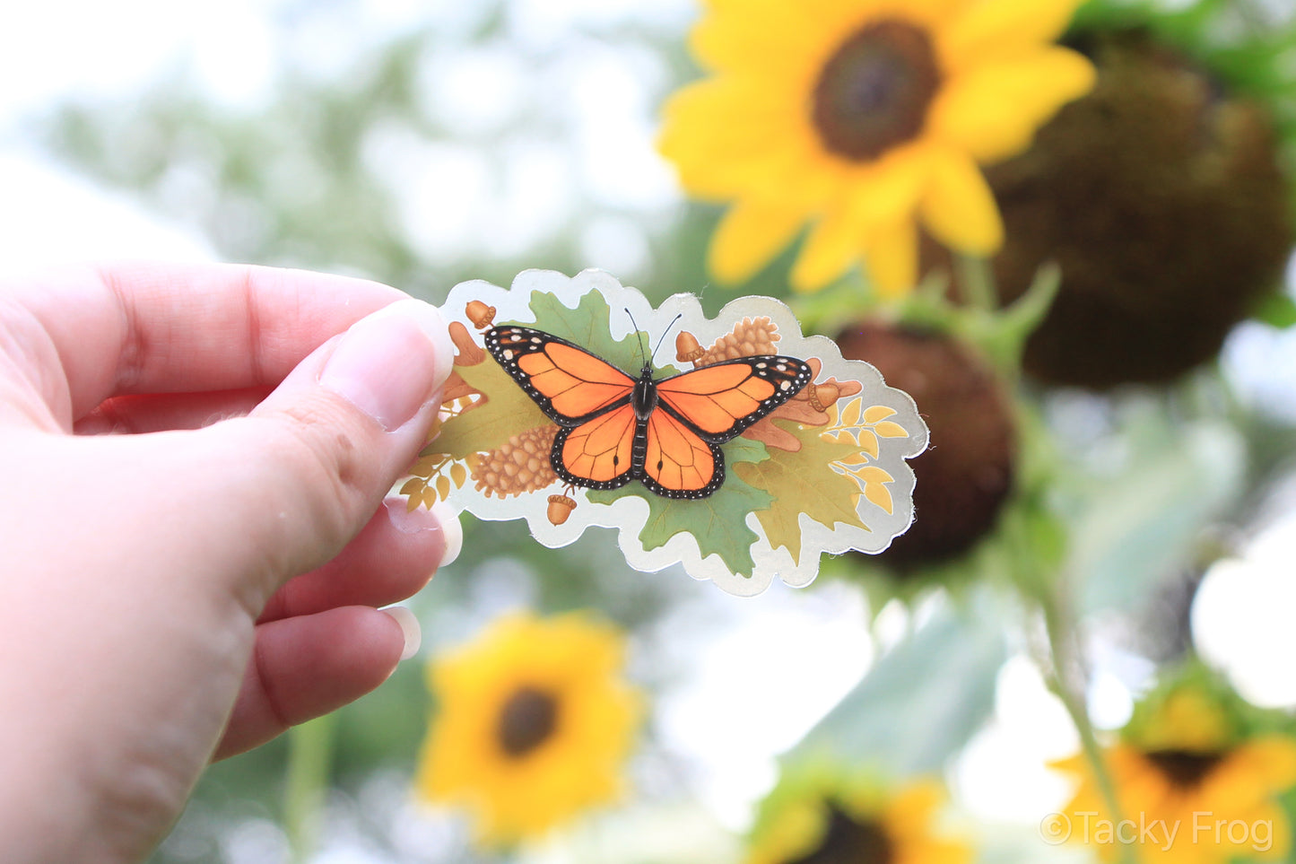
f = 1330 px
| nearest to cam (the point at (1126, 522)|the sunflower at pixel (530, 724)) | the point at (1126, 522) |
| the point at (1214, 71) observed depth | 448 millimetres |
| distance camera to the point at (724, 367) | 278 millimetres |
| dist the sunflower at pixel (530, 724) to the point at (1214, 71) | 412 millimetres |
